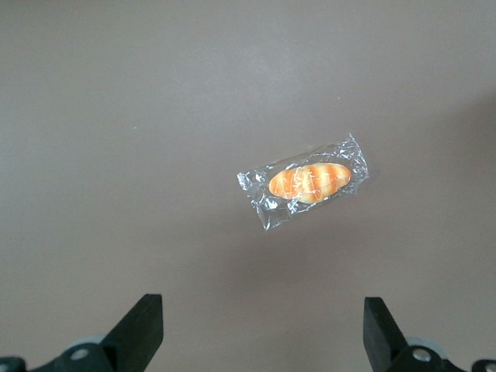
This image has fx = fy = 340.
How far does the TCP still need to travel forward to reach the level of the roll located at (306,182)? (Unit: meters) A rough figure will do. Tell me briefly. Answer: The approach-axis offset between the TCP and the roll located at (306,182) is 0.38 meters.
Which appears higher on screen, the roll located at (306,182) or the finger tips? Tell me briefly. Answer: In the photo, the roll located at (306,182) appears higher than the finger tips.
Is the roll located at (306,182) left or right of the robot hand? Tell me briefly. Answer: To reach the roll located at (306,182), the hand has to go right.
